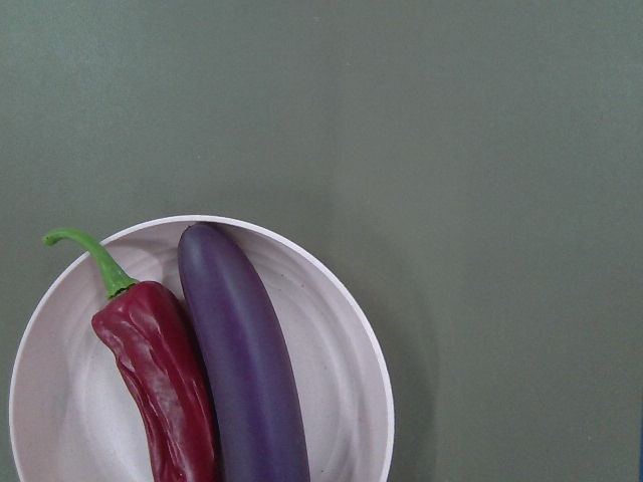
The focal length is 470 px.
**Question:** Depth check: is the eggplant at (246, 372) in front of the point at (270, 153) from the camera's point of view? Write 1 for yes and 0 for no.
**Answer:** 1

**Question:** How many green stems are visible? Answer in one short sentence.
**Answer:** There is one green stem.

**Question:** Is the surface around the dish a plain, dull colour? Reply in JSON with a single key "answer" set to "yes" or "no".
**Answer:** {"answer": "yes"}

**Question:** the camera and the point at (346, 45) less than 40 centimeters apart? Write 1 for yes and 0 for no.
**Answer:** 1

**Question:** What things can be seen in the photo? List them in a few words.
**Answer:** red pepper, purple eggplant, pale pink bowl

